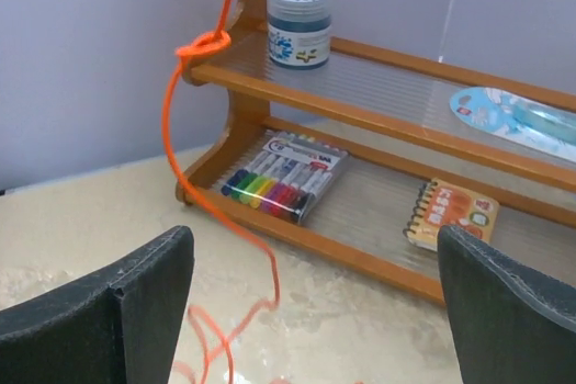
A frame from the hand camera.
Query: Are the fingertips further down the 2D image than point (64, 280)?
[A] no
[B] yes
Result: [A]
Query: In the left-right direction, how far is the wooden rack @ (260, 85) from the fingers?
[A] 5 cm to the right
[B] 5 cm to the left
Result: [B]
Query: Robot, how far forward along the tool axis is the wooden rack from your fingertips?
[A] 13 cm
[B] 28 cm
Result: [B]
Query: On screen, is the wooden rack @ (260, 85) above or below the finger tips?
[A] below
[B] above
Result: [B]
